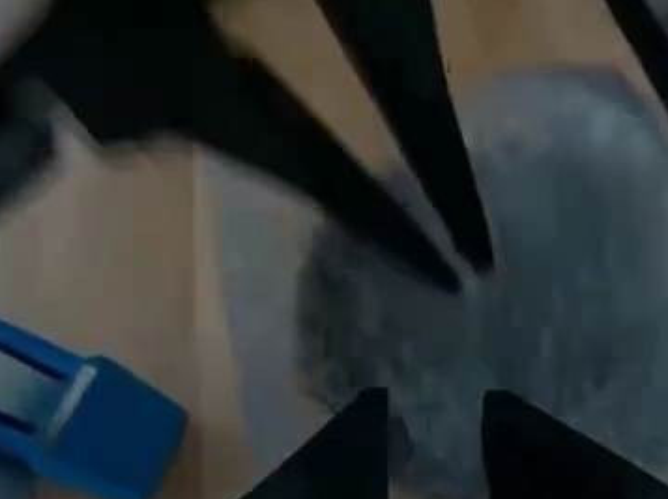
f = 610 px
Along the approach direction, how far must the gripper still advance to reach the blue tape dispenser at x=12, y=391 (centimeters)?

About 11.1cm along the axis.

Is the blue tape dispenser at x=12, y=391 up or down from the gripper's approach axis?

The gripper should go down.

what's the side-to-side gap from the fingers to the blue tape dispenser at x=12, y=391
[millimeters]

151mm left, roughly.

